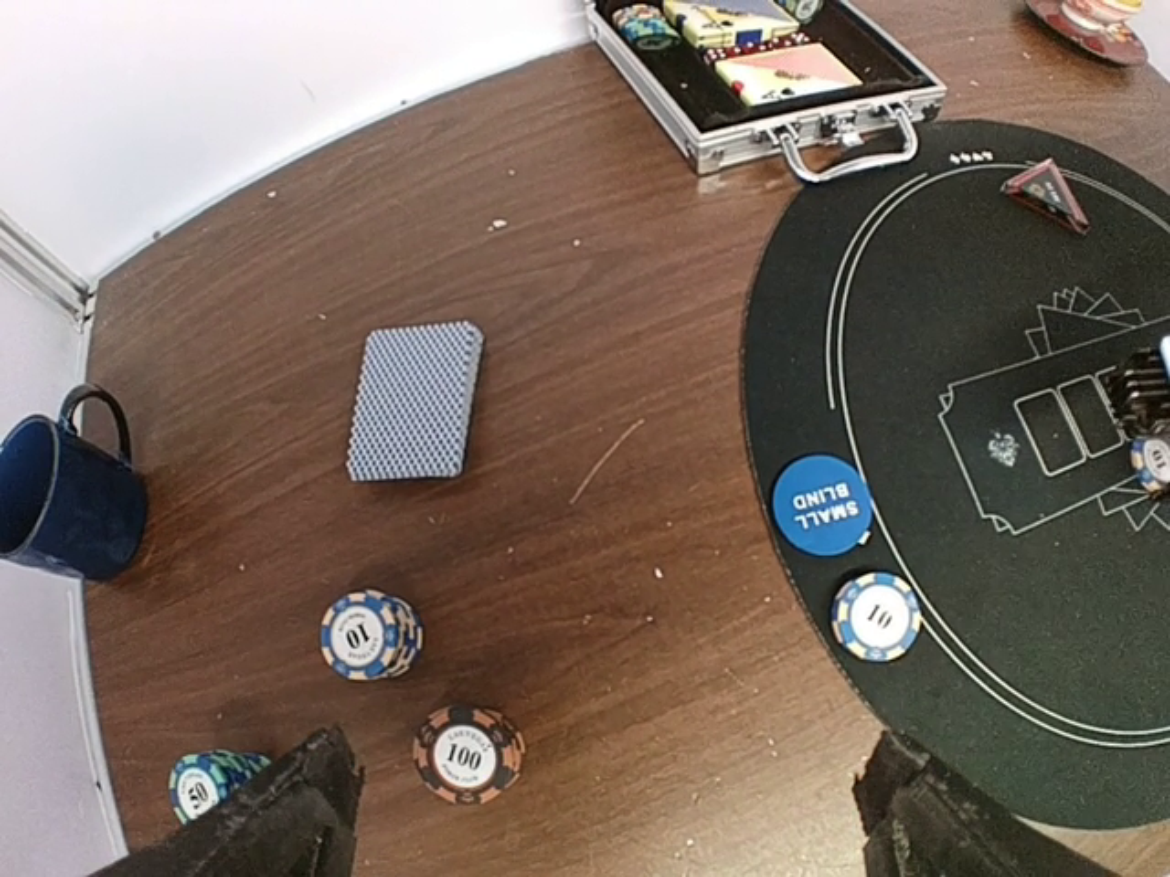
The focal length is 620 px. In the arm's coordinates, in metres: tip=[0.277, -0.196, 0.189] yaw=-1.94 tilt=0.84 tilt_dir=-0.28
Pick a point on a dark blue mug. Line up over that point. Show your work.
Dark blue mug: pixel (70, 497)
Spot straight below the gripper: (646, 732)
Offset right in the image ≈ -0.312 m
Offset up in the image ≈ 0.091 m
Image right, in the arm's axes = (cos(yaw), sin(yaw)) = (cos(-1.94), sin(-1.94)) = (-0.361, -0.933)
Image up, in the arm's axes = (-sin(yaw), cos(yaw)) = (0.933, -0.361)
Move = offset right × image right + offset up × image up = -0.312 × (-0.361, -0.933) + 0.091 × (0.933, -0.361) = (0.198, 0.258) m
New position = tip + move = (0.277, -0.196) + (0.198, 0.258) = (0.475, 0.062) m
Length of the move = √(0.198² + 0.258²) = 0.325 m
Lined up before moving (within 0.02 m)? 0.325 ≥ 0.02, so no
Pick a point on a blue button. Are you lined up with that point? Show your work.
Blue button: pixel (823, 503)
Spot straight below the gripper: (646, 732)
Offset right in the image ≈ 0.086 m
Offset up in the image ≈ 0.102 m
Image right, in the arm's axes = (cos(yaw), sin(yaw)) = (cos(-1.94), sin(-1.94)) = (-0.361, -0.933)
Image up, in the arm's axes = (-sin(yaw), cos(yaw)) = (0.933, -0.361)
Move = offset right × image right + offset up × image up = 0.086 × (-0.361, -0.933) + 0.102 × (0.933, -0.361) = (0.064, -0.117) m
New position = tip + move = (0.277, -0.196) + (0.064, -0.117) = (0.341, -0.313) m
Length of the move = √(0.064² + (-0.117)²) = 0.133 m
Lined up (within 0.02 m)? 0.133 ≥ 0.02, so no
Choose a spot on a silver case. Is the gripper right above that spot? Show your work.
Silver case: pixel (838, 123)
Spot straight below the gripper: (646, 732)
Offset right in the image ≈ 0.138 m
Offset up in the image ≈ 0.347 m
Image right, in the arm's axes = (cos(yaw), sin(yaw)) = (cos(-1.94), sin(-1.94)) = (-0.361, -0.933)
Image up, in the arm's axes = (-sin(yaw), cos(yaw)) = (0.933, -0.361)
Move = offset right × image right + offset up × image up = 0.138 × (-0.361, -0.933) + 0.347 × (0.933, -0.361) = (0.274, -0.254) m
New position = tip + move = (0.277, -0.196) + (0.274, -0.254) = (0.551, -0.450) m
Length of the move = √(0.274² + (-0.254)²) = 0.374 m
Lined up (within 0.02 m)? 0.374 ≥ 0.02, so no
